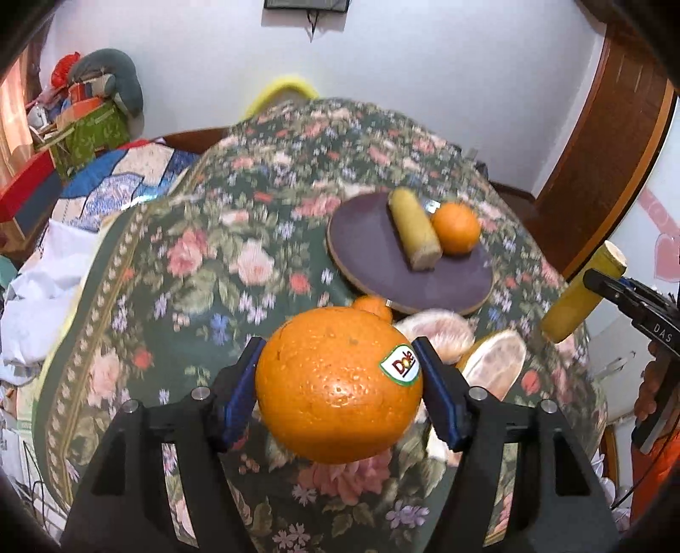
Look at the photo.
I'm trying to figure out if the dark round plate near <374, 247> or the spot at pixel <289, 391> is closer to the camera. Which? the spot at pixel <289, 391>
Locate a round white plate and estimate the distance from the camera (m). no round white plate in view
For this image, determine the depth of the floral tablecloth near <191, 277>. approximately 0.202 m
